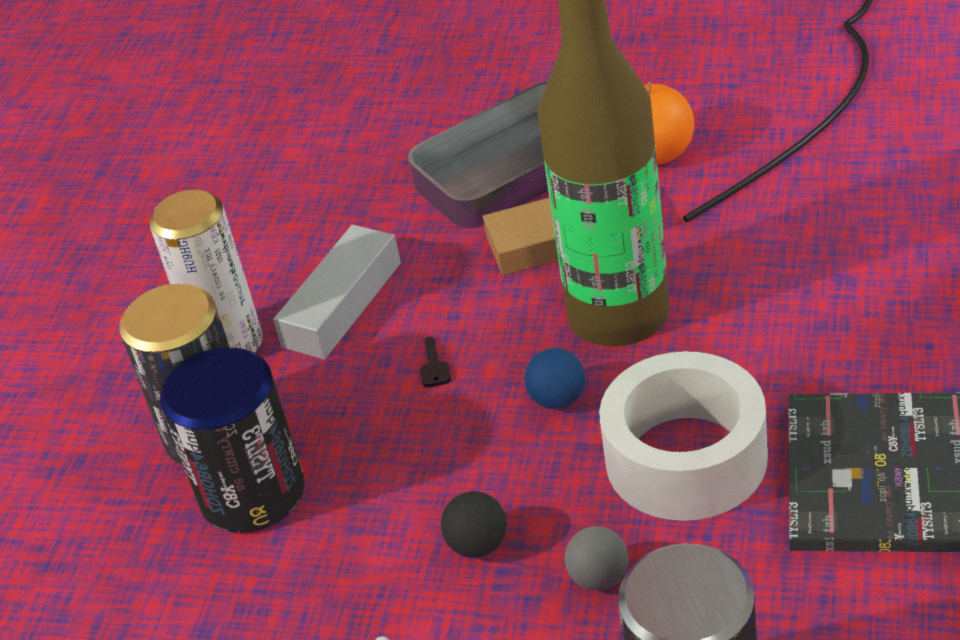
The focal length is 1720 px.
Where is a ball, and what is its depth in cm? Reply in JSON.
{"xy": [473, 524], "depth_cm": 108.9}
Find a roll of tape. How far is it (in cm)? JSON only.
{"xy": [692, 473], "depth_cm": 108.5}
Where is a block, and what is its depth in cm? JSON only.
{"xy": [337, 291], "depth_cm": 128.5}
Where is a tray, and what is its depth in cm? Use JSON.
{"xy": [484, 161], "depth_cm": 142.2}
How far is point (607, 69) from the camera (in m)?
1.106
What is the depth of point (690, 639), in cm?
91.3
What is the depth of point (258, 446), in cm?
111.2
